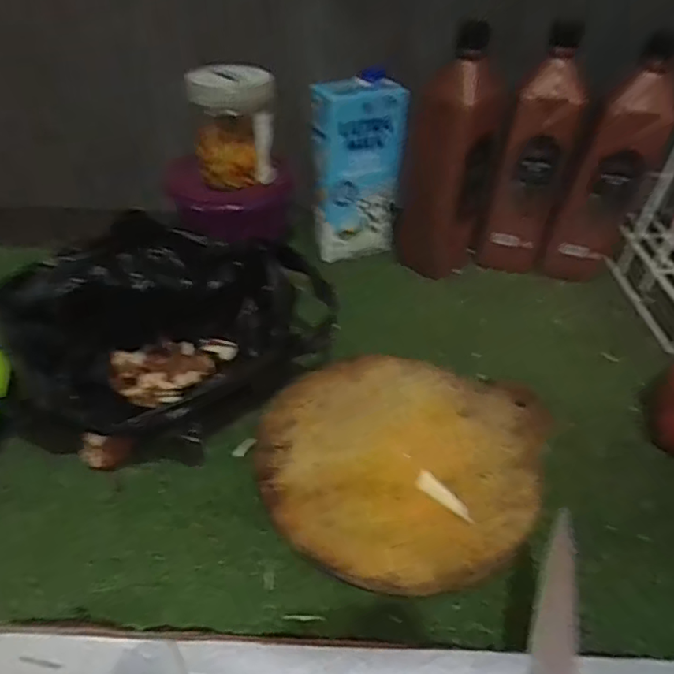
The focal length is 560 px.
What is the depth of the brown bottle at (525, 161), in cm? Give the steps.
Edges: (576, 21), (502, 270)
Real size ≈ 30.7 cm
Size in the image = √((576 − 502)² + (270 − 21)²) = 260 px
Distance = focal length × real size ÷ size in the image = 560 × 30.7 ÷ 260 = 66.1 cm
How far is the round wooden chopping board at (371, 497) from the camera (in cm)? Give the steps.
Edges: (255, 474), (542, 474)
Real size ≈ 24.8 cm
Size in the image = 542 − 255 = 287 px
Distance = focal length × real size ÷ size in the image = 560 × 24.8 ÷ 287 = 48.4 cm
